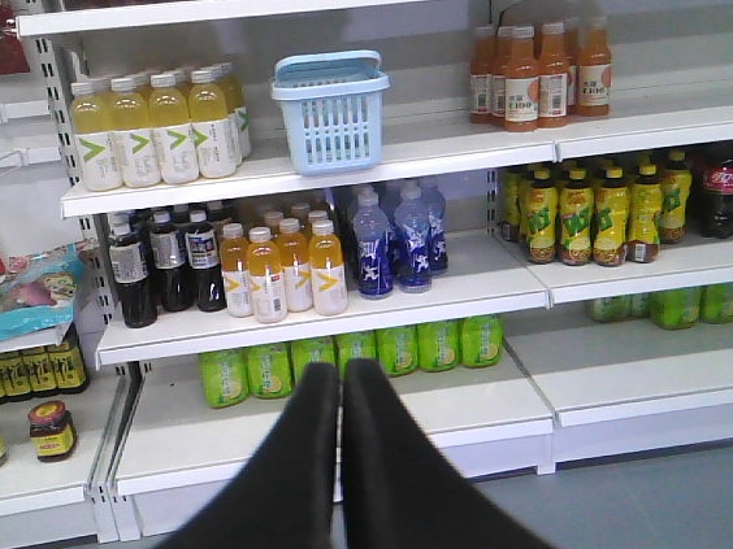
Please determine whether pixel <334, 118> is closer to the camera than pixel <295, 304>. yep
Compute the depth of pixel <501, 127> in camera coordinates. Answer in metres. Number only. 1.34
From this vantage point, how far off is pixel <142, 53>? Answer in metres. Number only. 1.33
